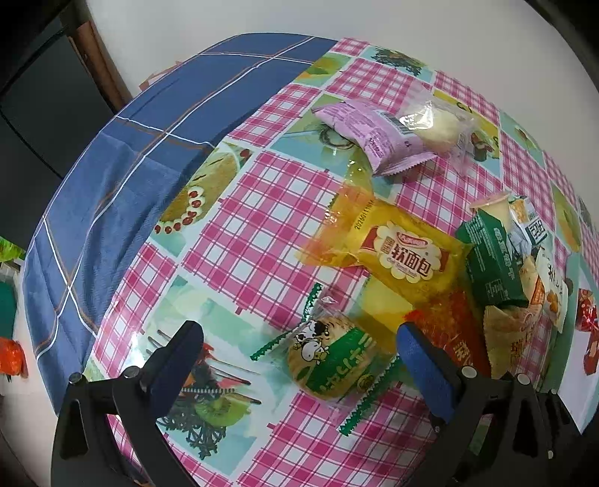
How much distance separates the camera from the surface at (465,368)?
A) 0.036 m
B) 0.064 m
B) 0.064 m
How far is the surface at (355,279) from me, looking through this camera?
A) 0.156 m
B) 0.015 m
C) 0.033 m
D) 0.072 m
A) 0.156 m
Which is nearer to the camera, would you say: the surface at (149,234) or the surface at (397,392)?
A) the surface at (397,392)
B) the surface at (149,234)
A) the surface at (397,392)
